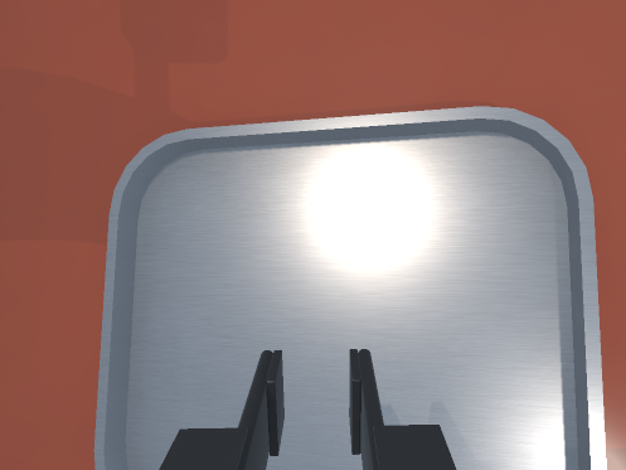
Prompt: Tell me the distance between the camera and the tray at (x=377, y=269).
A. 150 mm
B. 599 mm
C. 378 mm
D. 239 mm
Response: D. 239 mm

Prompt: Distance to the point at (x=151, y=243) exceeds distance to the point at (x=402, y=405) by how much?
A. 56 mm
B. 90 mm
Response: A. 56 mm

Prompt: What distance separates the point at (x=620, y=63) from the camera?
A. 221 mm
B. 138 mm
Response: A. 221 mm

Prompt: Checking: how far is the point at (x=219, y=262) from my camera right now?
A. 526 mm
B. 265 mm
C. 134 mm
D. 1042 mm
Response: B. 265 mm

